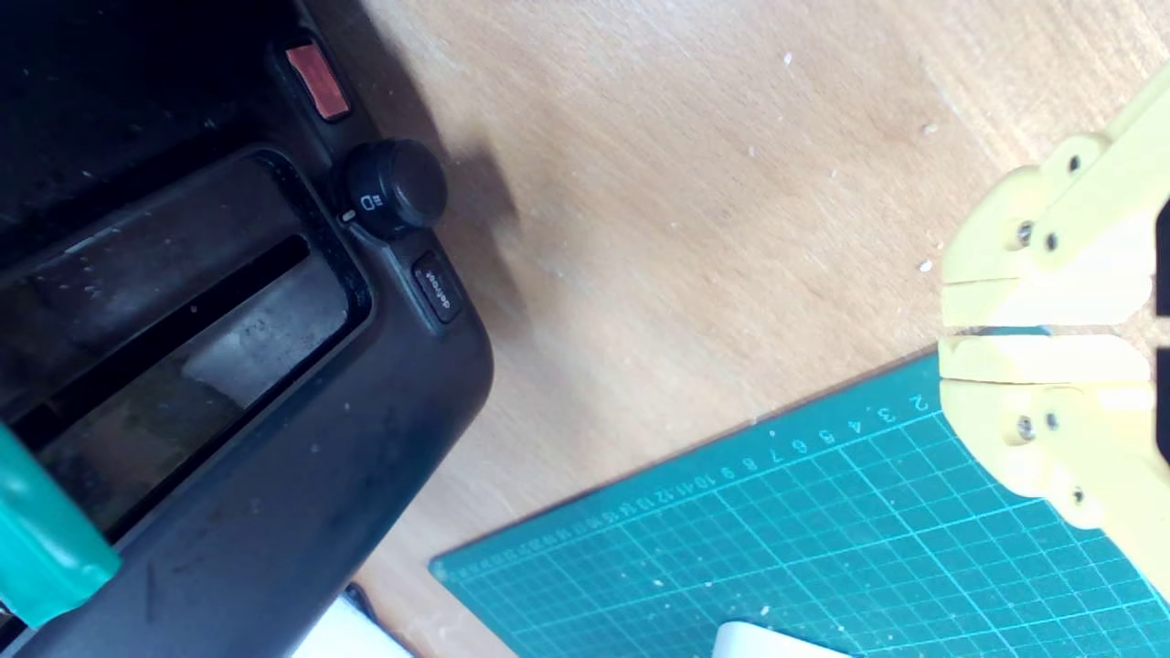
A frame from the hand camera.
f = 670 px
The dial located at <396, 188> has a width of 4 cm.
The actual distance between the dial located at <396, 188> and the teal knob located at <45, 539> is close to 16 cm.
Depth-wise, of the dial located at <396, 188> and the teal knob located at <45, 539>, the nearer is the teal knob.
